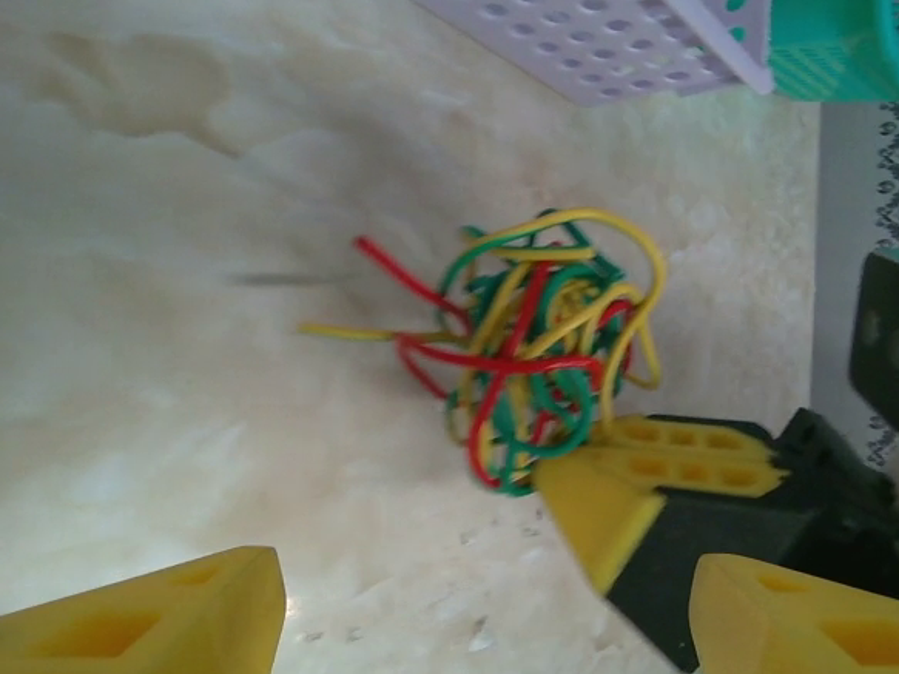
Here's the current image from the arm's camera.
(1) In normalised coordinates running from -1 at the right edge to +1 at the left edge, is the teal basket at [848, 42]'s horizontal coordinate positive or negative?
Solution: negative
(2) Which image half, right or left, should the arm drop a lid in so it shares a side with the part of the teal basket at [848, 42]?
Solution: right
(3) In photo terms, if a rope tied to the lilac basket at [602, 42] is pulled rightwards, does the lilac basket at [602, 42] move toward the centre or away from the centre?
Solution: away from the centre
(4) If I poke the lilac basket at [602, 42] on its left side, will it slide toward the centre of the photo?
Solution: no
